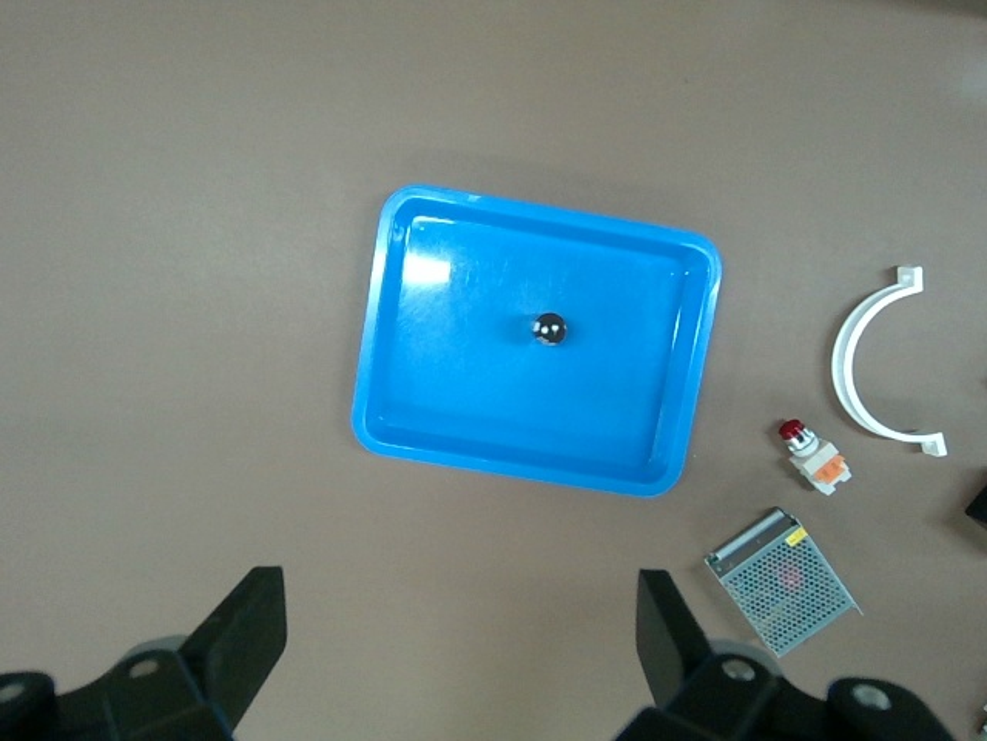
With respect to the picture, does the capacitor head down or up to reach the blue tray at <525, 465>?
A. up
B. down
Answer: B
With the gripper camera view in mind, would the blue tray at <525, 465> be wider than 20 in?
A. No
B. Yes
Answer: A
